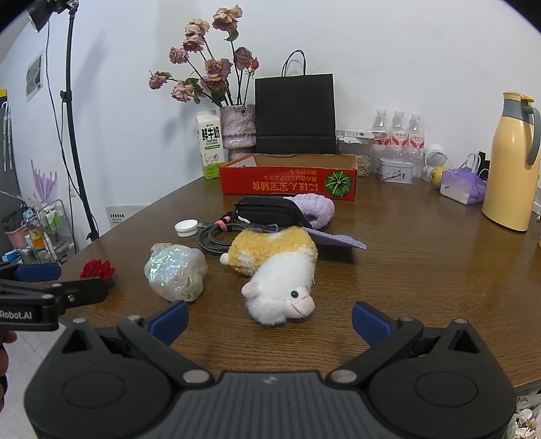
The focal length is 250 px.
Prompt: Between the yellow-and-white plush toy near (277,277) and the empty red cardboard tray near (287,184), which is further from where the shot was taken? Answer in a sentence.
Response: From the camera's viewpoint, the farther of the empty red cardboard tray near (287,184) and the yellow-and-white plush toy near (277,277) is the empty red cardboard tray.

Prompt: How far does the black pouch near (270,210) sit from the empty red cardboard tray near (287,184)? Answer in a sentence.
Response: Taking depth into account, the empty red cardboard tray near (287,184) and the black pouch near (270,210) are 30.8 cm apart.

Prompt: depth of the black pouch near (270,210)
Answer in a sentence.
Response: The black pouch near (270,210) lies at roughly 26.4 cm from the camera.

